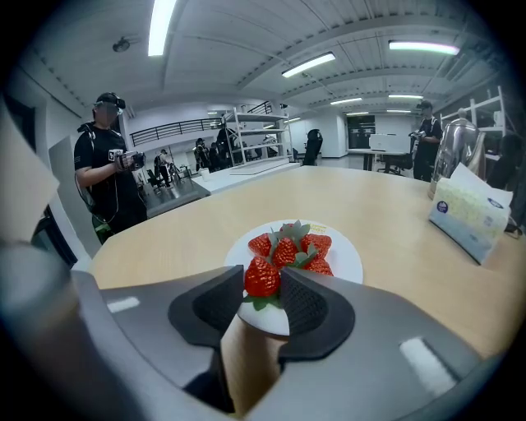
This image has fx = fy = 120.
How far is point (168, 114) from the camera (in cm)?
398.3
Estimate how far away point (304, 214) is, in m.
0.225
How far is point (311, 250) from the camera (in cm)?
10.7
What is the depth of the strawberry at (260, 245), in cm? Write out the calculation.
True size ≈ 2.3 cm
Opposite edges: (256, 237), (266, 256)
Apparent size = √((266 − 256)² + (256 − 237)²) = 21 px
Distance from the camera = focal length × true size / apparent size = 120 × 2.3 / 21 = 13.1 cm
